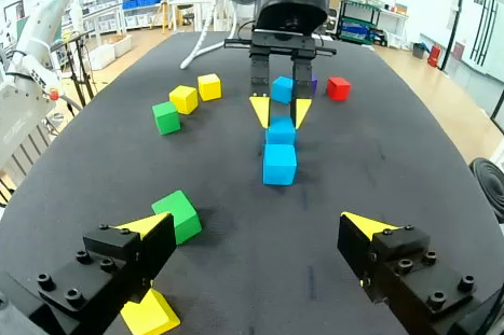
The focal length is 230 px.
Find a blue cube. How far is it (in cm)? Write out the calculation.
Location: (281, 155)
Edge pixels: (280, 144), (280, 184)
Apparent size = 184 - 144 = 40 px
True size ≈ 4.1 cm
Depth = focal length * true size / apparent size = 230 * 4.1 / 40 = 23.6 cm
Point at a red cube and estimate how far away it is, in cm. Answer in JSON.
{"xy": [338, 85], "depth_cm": 36.3}
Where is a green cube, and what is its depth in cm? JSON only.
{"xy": [187, 224], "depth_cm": 16.4}
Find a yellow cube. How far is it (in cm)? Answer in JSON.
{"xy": [185, 96], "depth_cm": 30.3}
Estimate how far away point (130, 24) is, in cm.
373.4
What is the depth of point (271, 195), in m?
0.222
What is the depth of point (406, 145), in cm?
29.6
